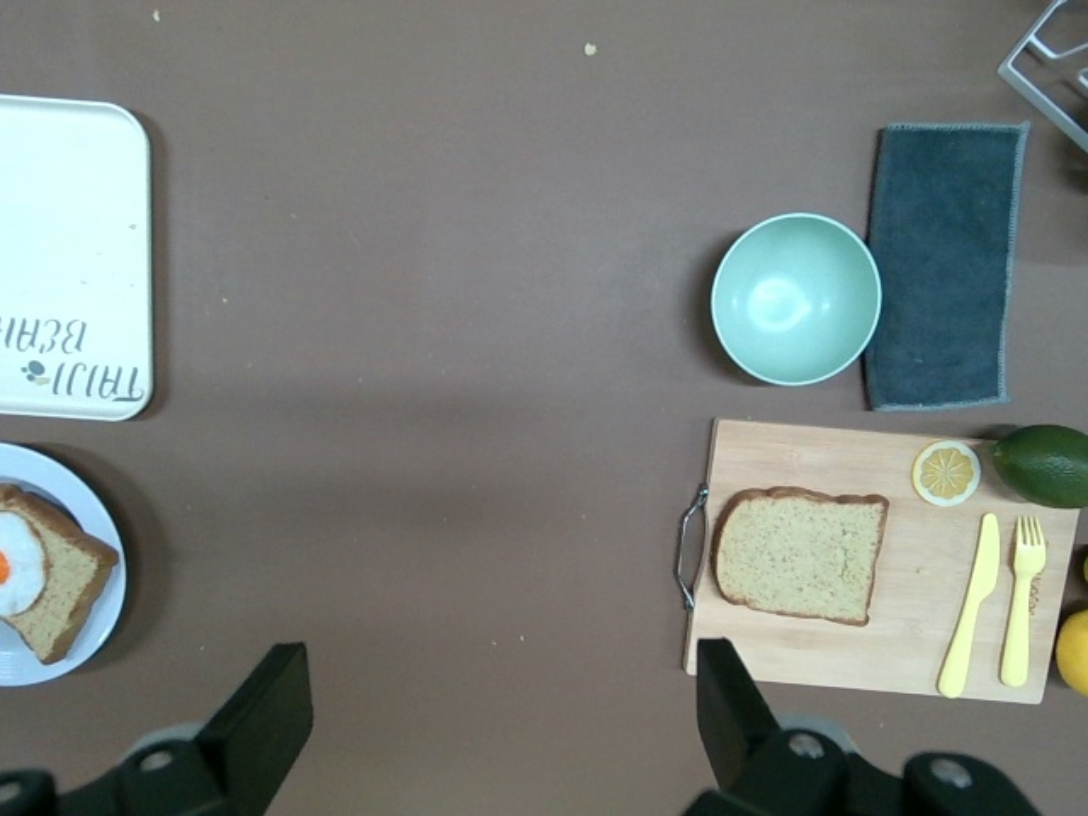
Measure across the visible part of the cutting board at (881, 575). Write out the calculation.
Real size ~ 23.6 cm
Edges: (872, 688), (894, 434)
Size in pixels = sqrt((894 - 872)**2 + (688 - 434)**2) = 255 px
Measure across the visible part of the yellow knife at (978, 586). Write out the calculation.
Real size ~ 16.8 cm
Edges: (949, 695), (997, 520)
Size in pixels = sqrt((997 - 949)**2 + (695 - 520)**2) = 181 px
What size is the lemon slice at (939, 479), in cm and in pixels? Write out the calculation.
Real size ~ 5.8 cm
Edges: (922, 497), (970, 449)
Size in pixels = sqrt((970 - 922)**2 + (497 - 449)**2) = 68 px
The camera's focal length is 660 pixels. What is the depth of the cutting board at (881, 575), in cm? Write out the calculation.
Distance = focal length * real size / size in pixels = 660 * 23.6 / 255 = 61.1 cm
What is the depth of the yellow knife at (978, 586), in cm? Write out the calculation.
Distance = focal length * real size / size in pixels = 660 * 16.8 / 181 = 61.3 cm
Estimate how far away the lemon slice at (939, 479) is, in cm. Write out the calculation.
Distance = focal length * real size / size in pixels = 660 * 5.8 / 68 = 56.3 cm
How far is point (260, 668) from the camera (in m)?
0.135
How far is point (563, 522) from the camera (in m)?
0.591
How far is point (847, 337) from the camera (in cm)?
52.9
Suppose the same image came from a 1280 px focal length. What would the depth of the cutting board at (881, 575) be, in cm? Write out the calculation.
Distance = focal length * real size / size in pixels = 1280 * 23.6 / 255 = 118.5 cm
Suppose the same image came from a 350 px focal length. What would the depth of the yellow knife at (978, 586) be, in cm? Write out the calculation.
Distance = focal length * real size / size in pixels = 350 * 16.8 / 181 = 32.5 cm
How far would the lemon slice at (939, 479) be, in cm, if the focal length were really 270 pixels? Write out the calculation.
Distance = focal length * real size / size in pixels = 270 * 5.8 / 68 = 23.0 cm
